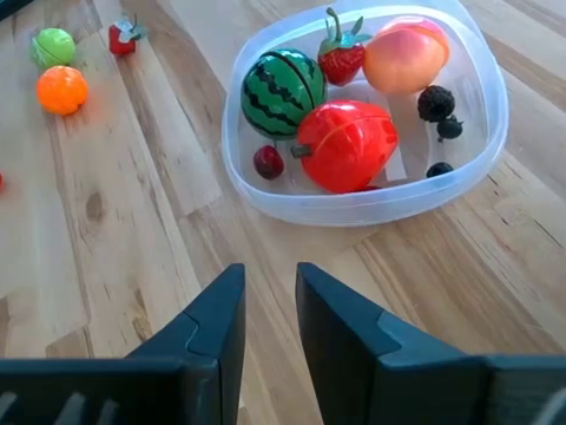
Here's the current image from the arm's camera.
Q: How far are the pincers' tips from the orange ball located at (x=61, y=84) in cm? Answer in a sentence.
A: Distance from the claw tips to the orange ball located at (x=61, y=84) is estimated at 40cm.
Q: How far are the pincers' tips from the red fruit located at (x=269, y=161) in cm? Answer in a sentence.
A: Distance from the claw tips to the red fruit located at (x=269, y=161) is estimated at 19cm.
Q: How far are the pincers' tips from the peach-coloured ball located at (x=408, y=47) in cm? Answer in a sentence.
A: Distance from the claw tips to the peach-coloured ball located at (x=408, y=47) is estimated at 22cm.
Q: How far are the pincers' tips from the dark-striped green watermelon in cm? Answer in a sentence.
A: Distance from the claw tips to the dark-striped green watermelon is estimated at 20cm.
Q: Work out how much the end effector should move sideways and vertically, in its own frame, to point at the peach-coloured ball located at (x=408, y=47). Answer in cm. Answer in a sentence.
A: The in-plane displacement from the gripper axis to the peach-coloured ball located at (x=408, y=47) amounts to 10cm to the right and 7cm up.
